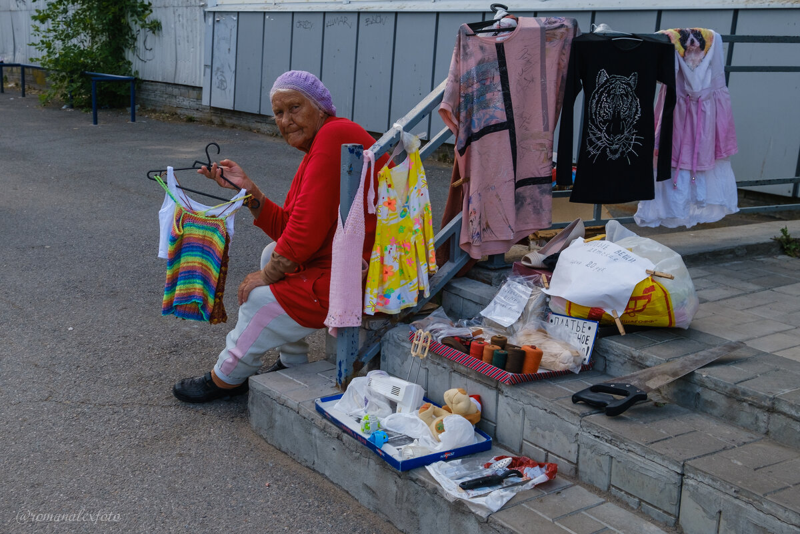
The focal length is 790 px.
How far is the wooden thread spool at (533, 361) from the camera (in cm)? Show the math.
Edge pixels: (532, 345), (532, 373)
Real size parallel to the image plane ≈ 11.5 cm
Size in pixels = 373 − 345 = 28 px
Distance from the camera = focal length × real size ÷ size in pixels = 790 × 11.5 ÷ 28 = 324.5 cm
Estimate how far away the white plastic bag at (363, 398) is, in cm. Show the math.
Edge pixels: (334, 407), (391, 407)
Real size parallel to the image plane ≈ 25.1 cm
Size in pixels = 391 − 334 = 57 px
Distance from the camera = focal length × real size ÷ size in pixels = 790 × 25.1 ÷ 57 = 347.9 cm
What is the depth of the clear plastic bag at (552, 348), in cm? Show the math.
Edge pixels: (524, 325), (578, 372)
Real size parallel to the image plane ≈ 30.9 cm
Size in pixels = √((578 − 524)² + (372 − 325)²) = 72 px
Distance from the camera = focal length × real size ÷ size in pixels = 790 × 30.9 ÷ 72 = 339.0 cm
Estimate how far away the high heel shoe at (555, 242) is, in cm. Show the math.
Edge pixels: (522, 264), (582, 222)
Real size parallel to the image plane ≈ 37.5 cm
Size in pixels = √((582 − 522)² + (264 − 222)²) = 73 px
Distance from the camera = focal length × real size ÷ size in pixels = 790 × 37.5 ÷ 73 = 405.8 cm
